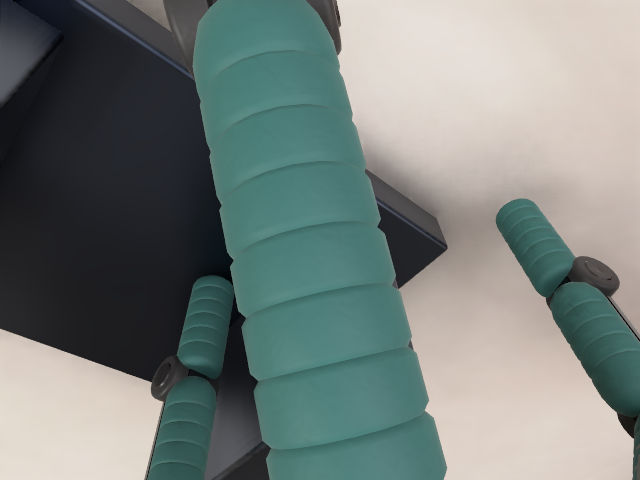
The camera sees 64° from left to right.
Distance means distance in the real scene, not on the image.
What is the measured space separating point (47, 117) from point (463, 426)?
0.938 ft

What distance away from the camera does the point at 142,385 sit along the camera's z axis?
27.1 centimetres

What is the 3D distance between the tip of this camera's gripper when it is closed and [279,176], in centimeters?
13.0

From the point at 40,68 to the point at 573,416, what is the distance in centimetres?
33.9

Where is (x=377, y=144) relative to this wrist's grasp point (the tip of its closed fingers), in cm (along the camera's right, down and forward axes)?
(1.7, -1.4, 1.2)

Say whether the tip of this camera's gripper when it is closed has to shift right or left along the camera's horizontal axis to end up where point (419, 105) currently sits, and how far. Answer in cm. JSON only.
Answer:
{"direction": "right", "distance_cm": 3.0}

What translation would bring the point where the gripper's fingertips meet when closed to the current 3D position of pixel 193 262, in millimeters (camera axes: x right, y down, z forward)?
(-52, 29, 16)

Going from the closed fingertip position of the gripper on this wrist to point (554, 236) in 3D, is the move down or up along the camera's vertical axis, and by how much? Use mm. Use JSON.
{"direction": "down", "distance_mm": 20}

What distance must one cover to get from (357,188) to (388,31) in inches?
5.09

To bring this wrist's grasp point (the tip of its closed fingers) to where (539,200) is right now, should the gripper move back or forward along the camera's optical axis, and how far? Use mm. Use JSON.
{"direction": "forward", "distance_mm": 34}

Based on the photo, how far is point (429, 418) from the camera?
0.150 ft

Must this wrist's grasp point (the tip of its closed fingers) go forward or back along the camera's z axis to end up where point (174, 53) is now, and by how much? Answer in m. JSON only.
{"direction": "back", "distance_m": 0.029}

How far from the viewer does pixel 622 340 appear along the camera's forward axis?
13.6cm

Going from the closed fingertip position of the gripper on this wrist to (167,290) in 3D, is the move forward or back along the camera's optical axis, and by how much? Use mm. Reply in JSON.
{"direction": "forward", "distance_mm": 24}

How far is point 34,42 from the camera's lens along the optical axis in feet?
0.404

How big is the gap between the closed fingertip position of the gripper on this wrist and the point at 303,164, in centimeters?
12.9

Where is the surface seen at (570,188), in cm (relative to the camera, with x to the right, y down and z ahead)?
(10.1, -2.1, 20.6)

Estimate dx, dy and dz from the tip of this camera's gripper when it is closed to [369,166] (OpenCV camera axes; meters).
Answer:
(0.014, -0.007, 0.018)

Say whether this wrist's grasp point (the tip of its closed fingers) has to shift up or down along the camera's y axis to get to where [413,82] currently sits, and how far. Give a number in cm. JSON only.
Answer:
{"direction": "up", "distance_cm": 3.2}

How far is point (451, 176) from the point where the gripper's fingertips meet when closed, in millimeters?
52
